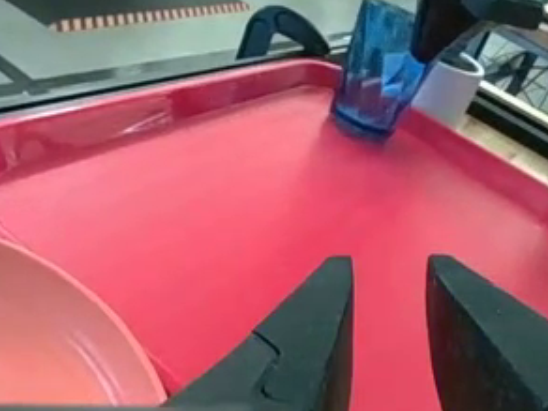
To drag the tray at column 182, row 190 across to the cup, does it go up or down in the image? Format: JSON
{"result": "up"}
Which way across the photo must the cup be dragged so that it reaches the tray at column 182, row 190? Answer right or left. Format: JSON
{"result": "left"}
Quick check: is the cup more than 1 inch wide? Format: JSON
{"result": true}
